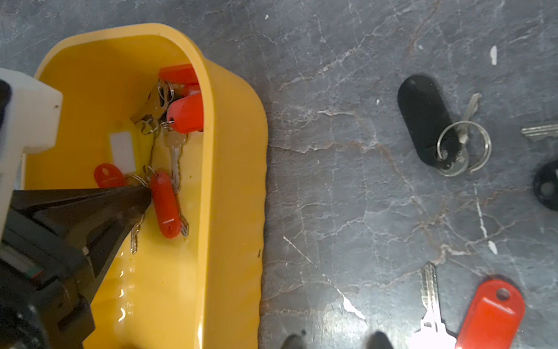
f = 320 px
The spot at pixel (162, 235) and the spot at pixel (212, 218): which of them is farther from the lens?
the spot at pixel (162, 235)

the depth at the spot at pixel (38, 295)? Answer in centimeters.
about 16.5 cm

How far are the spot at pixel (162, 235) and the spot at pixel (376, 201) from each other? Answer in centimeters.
about 17.4 cm

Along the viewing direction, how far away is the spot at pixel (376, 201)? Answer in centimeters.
about 17.6 cm

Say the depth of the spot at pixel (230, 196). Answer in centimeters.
about 16.9 cm

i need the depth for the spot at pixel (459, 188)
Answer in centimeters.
about 15.1 cm

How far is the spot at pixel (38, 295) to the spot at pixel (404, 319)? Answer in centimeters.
about 17.6 cm

